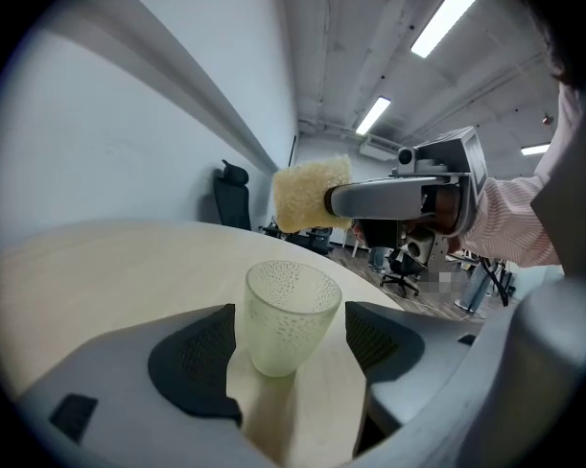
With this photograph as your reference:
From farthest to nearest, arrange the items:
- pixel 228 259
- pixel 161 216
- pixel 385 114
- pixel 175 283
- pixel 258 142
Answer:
pixel 385 114, pixel 258 142, pixel 161 216, pixel 228 259, pixel 175 283

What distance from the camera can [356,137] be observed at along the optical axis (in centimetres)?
334.3

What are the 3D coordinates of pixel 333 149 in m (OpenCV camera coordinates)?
(1.144, -2.419, 3.702)

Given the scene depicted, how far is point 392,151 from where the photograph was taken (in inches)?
122.09

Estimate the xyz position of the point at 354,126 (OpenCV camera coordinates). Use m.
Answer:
(1.513, -2.670, 2.936)

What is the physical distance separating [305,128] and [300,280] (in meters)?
4.416

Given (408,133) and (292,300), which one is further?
(408,133)

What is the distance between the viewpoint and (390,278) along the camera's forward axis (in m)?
2.092

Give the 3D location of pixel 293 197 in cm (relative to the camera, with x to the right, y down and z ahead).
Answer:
(0.0, -3.1, 12.0)

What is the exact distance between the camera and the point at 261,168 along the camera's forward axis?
6.576 ft

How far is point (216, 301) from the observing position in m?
0.201

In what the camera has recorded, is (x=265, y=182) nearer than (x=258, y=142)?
No

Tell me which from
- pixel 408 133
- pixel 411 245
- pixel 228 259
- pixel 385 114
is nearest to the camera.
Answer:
pixel 411 245

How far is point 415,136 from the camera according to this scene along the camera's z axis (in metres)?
2.594

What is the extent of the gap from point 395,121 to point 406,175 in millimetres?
4056

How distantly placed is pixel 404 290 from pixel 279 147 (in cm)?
289.2

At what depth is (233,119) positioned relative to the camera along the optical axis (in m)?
0.875

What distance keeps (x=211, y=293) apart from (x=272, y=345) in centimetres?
17.5

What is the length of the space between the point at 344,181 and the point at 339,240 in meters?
4.107

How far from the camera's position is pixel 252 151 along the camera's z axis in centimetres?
153.2

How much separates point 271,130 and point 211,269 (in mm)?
1863

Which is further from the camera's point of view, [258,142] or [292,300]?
[258,142]

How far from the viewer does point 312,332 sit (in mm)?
86
